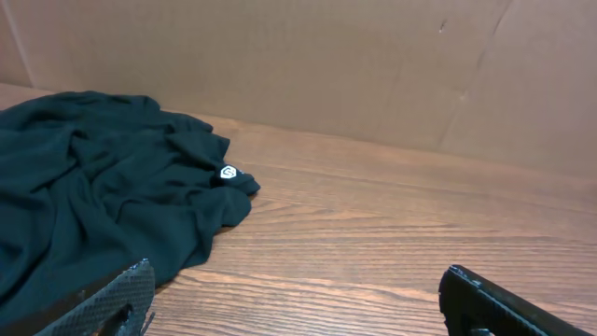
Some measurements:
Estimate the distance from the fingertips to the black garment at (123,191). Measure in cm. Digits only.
29.0
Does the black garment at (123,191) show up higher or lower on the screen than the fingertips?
higher
